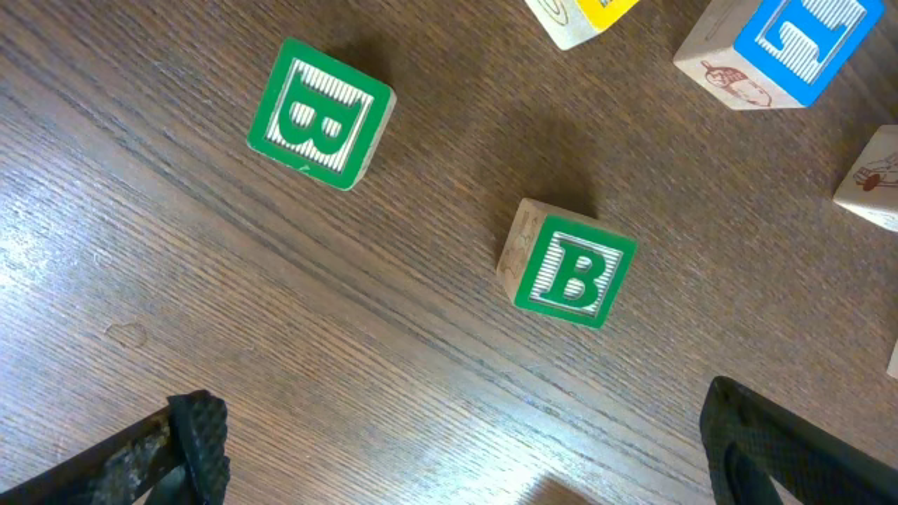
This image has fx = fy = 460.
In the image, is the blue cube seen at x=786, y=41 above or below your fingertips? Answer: The blue cube seen at x=786, y=41 appears above the fingertips in the image.
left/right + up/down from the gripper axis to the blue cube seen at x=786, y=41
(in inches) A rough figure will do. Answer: Shift 4 inches to the right and 3 inches up.
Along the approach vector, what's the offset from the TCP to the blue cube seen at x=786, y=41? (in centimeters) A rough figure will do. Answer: Close to 6 centimeters.
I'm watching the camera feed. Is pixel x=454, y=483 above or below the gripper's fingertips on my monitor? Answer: Pixel x=454, y=483 appears below the gripper's fingertips in the shot.
